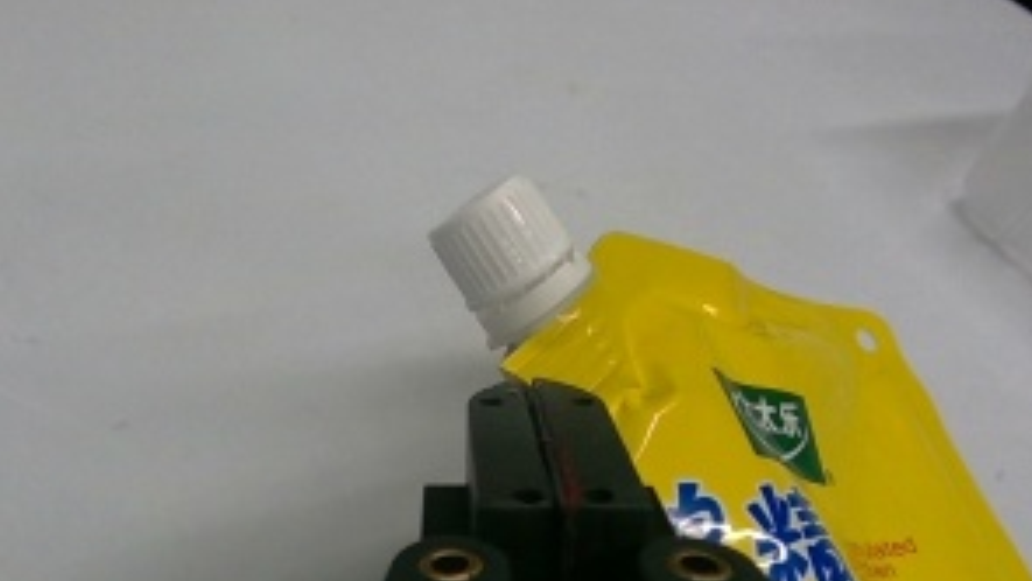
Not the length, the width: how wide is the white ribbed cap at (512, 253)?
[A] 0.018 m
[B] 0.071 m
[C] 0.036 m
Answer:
[A] 0.018 m
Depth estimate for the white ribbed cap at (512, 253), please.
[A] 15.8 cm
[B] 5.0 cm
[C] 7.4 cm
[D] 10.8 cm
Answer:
[D] 10.8 cm
